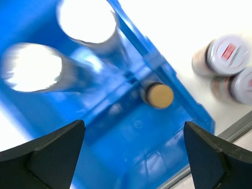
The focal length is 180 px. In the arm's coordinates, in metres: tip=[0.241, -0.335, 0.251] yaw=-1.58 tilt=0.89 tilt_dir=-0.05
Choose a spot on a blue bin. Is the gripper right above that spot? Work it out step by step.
Blue bin: at (134, 144)
Where the gripper would land: (132, 113)
Error right in the picture ≈ 0.005 m
Error up in the picture ≈ -0.066 m
Picture right, in the arm's axes = (cos(yaw), sin(yaw)) = (cos(-1.58), sin(-1.58)) = (-0.009, -1.000)
Picture up, in the arm's axes = (-sin(yaw), cos(yaw)) = (1.000, -0.009)
Move = error right × picture right + error up × picture up = 0.005 × (-0.009, -1.000) + (-0.066) × (1.000, -0.009) = (-0.066, -0.004) m
Target = tip + move = (0.241, -0.335) + (-0.066, -0.004) = (0.175, -0.339) m
Distance to move = √((-0.066)² + (-0.004)²) = 0.066 m
Lined up (within 0.02 m)? 0.066 ≥ 0.02, so no
